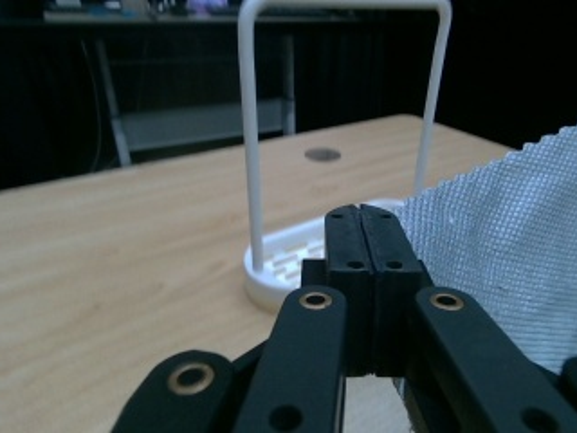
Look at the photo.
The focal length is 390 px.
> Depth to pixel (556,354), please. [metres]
0.17 m from the camera.
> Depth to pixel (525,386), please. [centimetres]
Roughly 5 cm from the viewpoint.
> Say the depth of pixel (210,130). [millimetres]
Roughly 1754 mm.
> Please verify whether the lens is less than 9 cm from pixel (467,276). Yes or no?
no
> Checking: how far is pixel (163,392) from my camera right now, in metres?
The camera is 0.06 m from pixel (163,392).
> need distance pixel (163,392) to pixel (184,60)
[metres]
They're about 1.99 m apart.
